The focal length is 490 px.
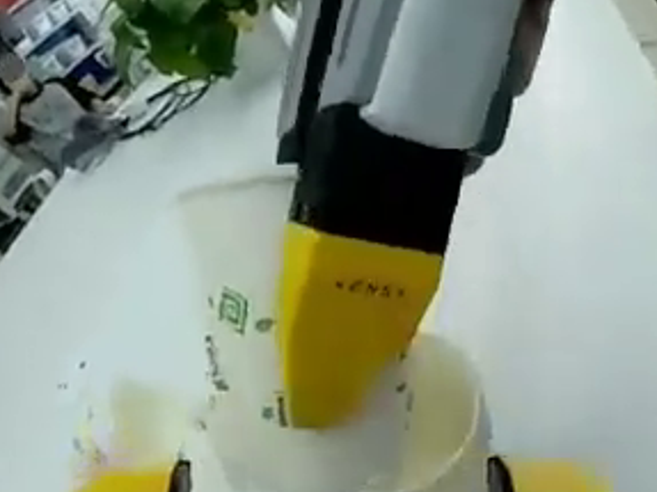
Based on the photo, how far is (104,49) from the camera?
16.327ft

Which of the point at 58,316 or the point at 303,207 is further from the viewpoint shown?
the point at 58,316

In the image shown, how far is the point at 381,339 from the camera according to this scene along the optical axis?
99mm

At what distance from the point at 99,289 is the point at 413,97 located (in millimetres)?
607

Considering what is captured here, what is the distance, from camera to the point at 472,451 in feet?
0.544

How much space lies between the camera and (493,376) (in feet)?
0.904

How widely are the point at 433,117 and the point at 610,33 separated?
52.2cm

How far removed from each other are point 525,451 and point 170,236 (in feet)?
1.583

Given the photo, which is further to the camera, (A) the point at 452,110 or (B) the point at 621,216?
(B) the point at 621,216

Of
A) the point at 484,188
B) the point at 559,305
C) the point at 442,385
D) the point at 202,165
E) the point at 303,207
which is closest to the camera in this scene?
the point at 303,207

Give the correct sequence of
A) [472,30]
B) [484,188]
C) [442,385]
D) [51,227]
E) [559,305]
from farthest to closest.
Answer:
[51,227] → [484,188] → [559,305] → [442,385] → [472,30]

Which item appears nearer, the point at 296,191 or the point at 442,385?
the point at 296,191

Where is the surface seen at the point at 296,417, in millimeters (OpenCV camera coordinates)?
(-7, 40, 107)

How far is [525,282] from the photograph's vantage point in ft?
1.010

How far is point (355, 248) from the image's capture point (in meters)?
0.090

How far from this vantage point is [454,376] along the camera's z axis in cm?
17.6

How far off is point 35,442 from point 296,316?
51.3 centimetres

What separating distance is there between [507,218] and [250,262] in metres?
0.284

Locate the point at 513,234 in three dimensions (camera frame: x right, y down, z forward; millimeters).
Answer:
(136, -8, 339)

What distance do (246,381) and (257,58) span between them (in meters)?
0.764

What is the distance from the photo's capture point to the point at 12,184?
7.834ft

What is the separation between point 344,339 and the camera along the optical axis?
9.7 cm

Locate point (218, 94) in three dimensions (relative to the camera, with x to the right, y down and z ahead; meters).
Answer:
(-0.209, -0.287, 0.876)
